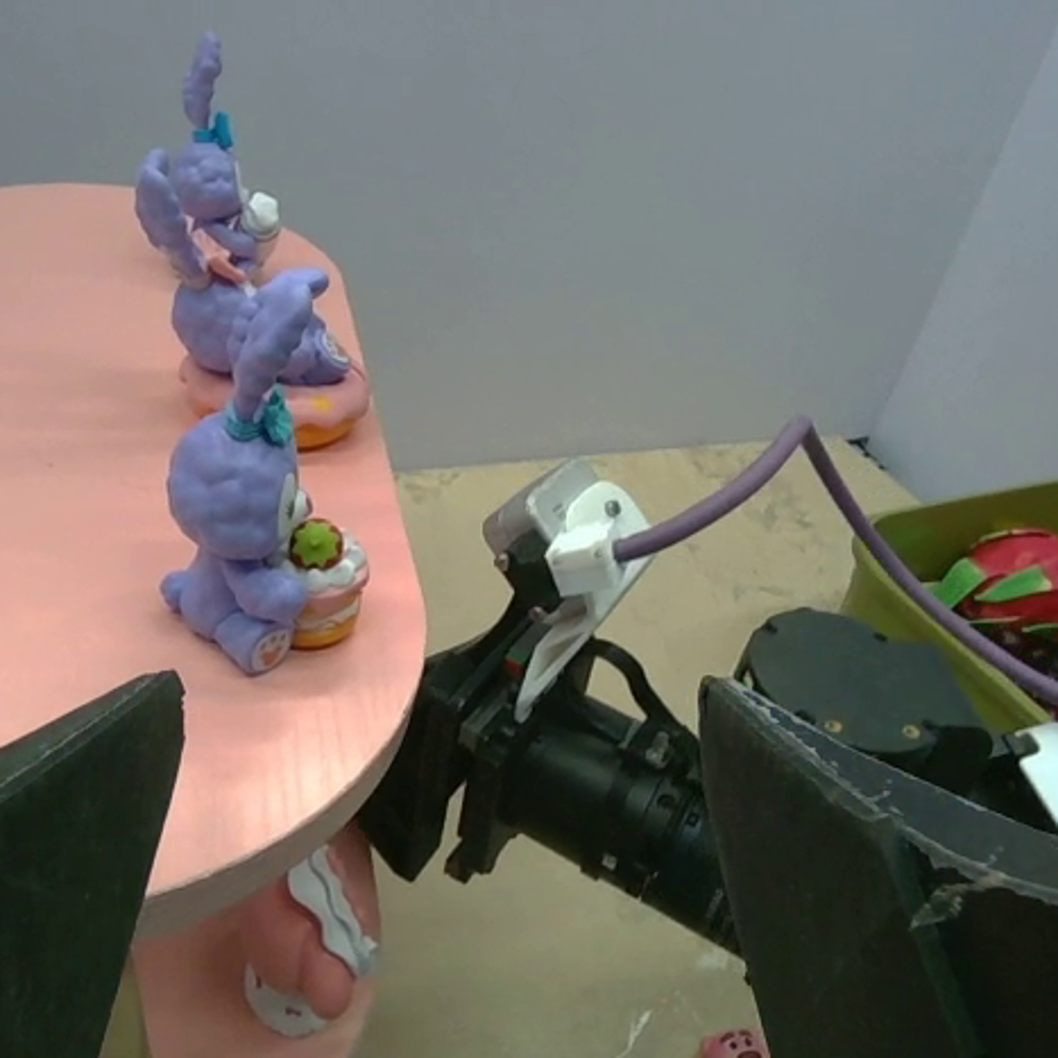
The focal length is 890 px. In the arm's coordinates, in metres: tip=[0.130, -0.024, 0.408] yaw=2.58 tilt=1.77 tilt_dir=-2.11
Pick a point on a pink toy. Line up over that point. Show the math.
Pink toy: pixel (735, 1052)
Spot straight below the gripper: (411, 867)
Gap right in the picture ~ 0.195 m
Gap up in the picture ~ 0.107 m, ignoring height (the point only appears below the landing spot because of the viewpoint)
Picture right, in the arm's axes = (cos(yaw), sin(yaw)) = (cos(2.58), sin(2.58)) = (-0.846, 0.533)
Picture up, in the arm's axes = (-sin(yaw), cos(yaw)) = (-0.533, -0.846)
Move = gap right * picture right + gap up * picture up = 0.195 * (-0.846, 0.533) + 0.107 * (-0.533, -0.846) = (-0.222, 0.013) m
Target = tip + move = (0.130, -0.024) + (-0.222, 0.013) = (-0.092, -0.011) m
Length of the move = sqrt((-0.222)**2 + 0.013**2) = 0.222 m
Lined up to begin with (within 0.02 m)? 0.222 >= 0.02, so no
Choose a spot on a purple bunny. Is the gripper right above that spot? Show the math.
Purple bunny: pixel (236, 497)
Spot straight below the gripper: (411, 867)
Gap right in the picture ~ -0.044 m
Gap up in the picture ~ 0.051 m
Picture right, in the arm's axes = (cos(yaw), sin(yaw)) = (cos(2.58), sin(2.58)) = (-0.846, 0.533)
Picture up, in the arm's axes = (-sin(yaw), cos(yaw)) = (-0.533, -0.846)
Move = gap right * picture right + gap up * picture up = -0.044 * (-0.846, 0.533) + 0.051 * (-0.533, -0.846) = (0.010, -0.067) m
Target = tip + move = (0.130, -0.024) + (0.010, -0.067) = (0.140, -0.091) m
Length of the move = sqrt(0.010**2 + (-0.067)**2) = 0.068 m
Lined up (within 0.02 m)? 0.068 >= 0.02, so no
